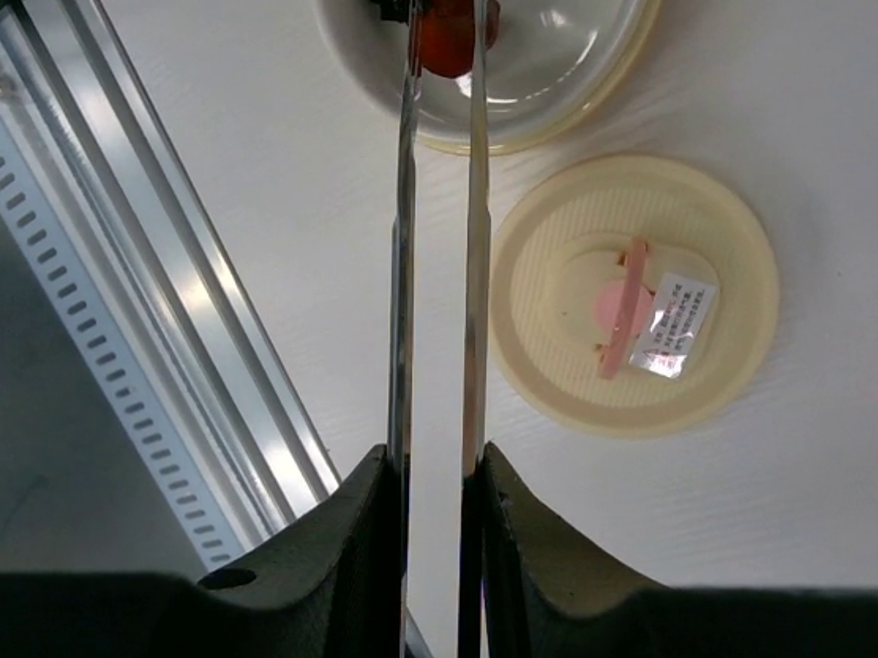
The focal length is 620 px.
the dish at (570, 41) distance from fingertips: 0.162m.
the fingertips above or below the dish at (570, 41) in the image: Below.
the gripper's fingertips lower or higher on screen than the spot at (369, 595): Higher.
